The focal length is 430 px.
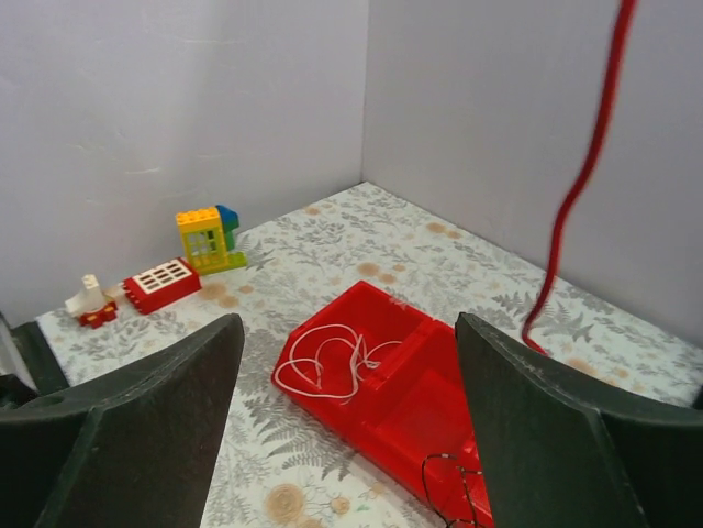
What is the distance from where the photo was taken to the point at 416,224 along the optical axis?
2.902 ft

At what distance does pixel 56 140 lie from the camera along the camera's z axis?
60.5 cm

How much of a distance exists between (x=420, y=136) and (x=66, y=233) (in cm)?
65.3

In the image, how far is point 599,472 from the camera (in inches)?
2.49

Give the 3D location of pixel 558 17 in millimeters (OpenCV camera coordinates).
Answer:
(293, -357, 605)

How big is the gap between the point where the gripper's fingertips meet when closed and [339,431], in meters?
0.36

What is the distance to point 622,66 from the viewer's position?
579 mm

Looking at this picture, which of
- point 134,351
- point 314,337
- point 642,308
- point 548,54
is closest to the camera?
point 314,337

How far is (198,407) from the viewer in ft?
0.35

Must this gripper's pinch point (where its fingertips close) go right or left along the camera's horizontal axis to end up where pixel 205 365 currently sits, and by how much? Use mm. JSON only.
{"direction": "left", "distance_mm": 37}

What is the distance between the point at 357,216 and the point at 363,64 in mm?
312

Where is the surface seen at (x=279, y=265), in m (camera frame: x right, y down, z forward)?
(-0.127, -0.006, 0.759)

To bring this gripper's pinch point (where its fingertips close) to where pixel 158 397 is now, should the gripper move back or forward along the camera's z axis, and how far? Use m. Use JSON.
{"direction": "back", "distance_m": 0.064}

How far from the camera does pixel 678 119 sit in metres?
0.55

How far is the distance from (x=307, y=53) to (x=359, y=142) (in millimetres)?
245

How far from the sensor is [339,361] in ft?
1.93

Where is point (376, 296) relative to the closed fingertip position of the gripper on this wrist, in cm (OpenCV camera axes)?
(3.4, 1.8, 43.9)

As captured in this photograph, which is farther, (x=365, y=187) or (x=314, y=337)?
(x=365, y=187)

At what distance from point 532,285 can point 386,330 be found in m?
0.30

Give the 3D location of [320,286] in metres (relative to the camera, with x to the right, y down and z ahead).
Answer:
(-0.053, 0.029, 0.719)

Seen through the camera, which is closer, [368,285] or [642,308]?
[368,285]

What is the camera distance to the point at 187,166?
76.2cm

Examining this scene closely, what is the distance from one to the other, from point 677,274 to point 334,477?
0.56 meters

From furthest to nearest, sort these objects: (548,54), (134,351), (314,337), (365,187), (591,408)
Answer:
(365,187) > (548,54) > (134,351) > (314,337) > (591,408)

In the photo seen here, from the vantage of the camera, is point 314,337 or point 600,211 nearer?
point 314,337

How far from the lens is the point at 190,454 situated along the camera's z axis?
0.10 m

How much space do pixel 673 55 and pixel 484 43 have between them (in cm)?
26.7
